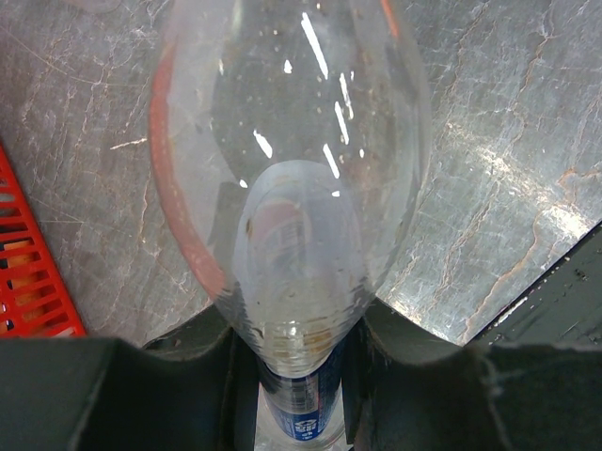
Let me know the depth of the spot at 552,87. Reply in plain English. That's 25.4 centimetres.
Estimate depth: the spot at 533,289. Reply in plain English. The depth is 27.1 centimetres.
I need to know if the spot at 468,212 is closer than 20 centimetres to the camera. no
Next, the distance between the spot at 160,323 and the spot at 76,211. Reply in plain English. The distance is about 13.0 centimetres.
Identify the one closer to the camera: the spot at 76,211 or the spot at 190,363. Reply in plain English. Should be the spot at 190,363.
